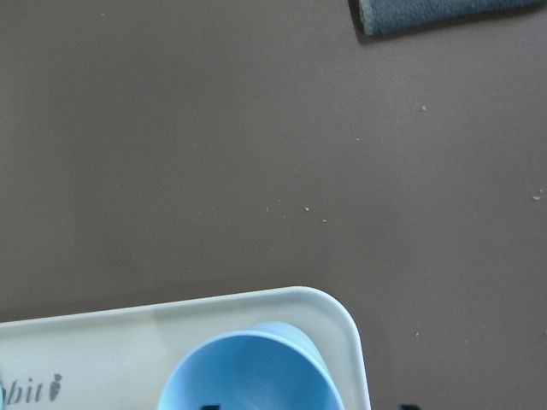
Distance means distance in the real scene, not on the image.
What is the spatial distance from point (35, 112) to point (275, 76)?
17.4 centimetres

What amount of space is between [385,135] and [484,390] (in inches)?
6.29

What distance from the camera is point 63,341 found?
0.841 ft

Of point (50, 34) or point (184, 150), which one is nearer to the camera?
point (184, 150)

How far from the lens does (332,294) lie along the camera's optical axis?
241 millimetres

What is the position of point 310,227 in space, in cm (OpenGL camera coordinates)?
(2.3, -1.5, -24.8)

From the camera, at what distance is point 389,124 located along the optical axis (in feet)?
0.818

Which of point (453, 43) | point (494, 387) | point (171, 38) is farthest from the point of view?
point (171, 38)

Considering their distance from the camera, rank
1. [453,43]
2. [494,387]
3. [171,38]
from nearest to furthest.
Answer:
[494,387] → [453,43] → [171,38]

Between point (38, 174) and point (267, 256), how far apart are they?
0.171 meters

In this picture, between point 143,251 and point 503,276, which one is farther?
point 143,251

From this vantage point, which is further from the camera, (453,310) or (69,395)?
(69,395)

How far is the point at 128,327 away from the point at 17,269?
90 mm

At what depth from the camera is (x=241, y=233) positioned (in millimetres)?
253

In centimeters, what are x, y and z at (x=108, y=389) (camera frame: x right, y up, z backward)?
(-10.5, -11.8, -24.9)

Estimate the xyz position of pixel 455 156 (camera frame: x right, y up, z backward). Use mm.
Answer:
(111, 29, -242)

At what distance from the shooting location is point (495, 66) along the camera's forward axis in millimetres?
245

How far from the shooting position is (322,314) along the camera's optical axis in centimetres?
23.7

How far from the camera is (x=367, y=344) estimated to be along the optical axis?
23.5 centimetres

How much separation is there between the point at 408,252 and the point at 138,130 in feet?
0.634

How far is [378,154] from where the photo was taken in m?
0.248

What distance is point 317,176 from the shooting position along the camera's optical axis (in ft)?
0.823
